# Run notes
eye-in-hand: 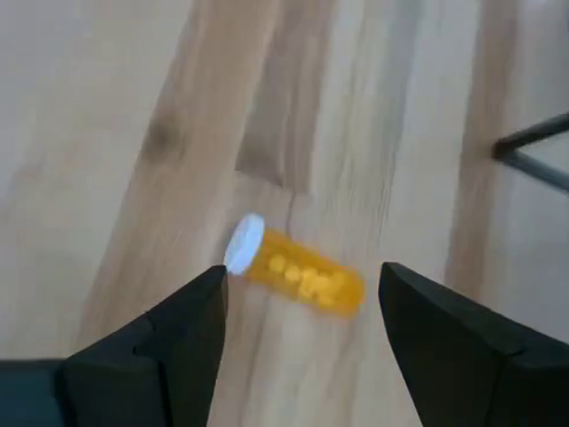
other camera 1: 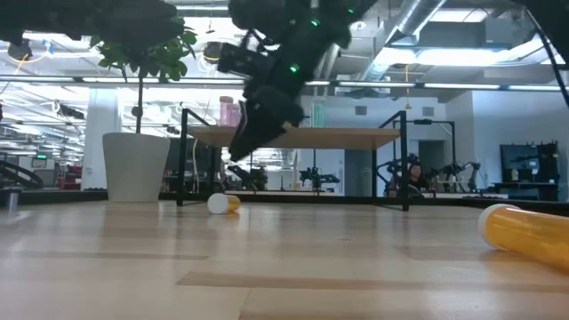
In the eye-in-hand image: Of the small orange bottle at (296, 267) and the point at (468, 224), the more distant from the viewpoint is the point at (468, 224).
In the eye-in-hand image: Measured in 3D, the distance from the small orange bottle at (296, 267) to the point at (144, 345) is 13 cm.
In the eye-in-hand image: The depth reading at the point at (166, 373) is 6 cm.
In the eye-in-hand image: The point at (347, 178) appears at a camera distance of 21 cm.
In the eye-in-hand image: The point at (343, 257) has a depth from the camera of 20 cm.
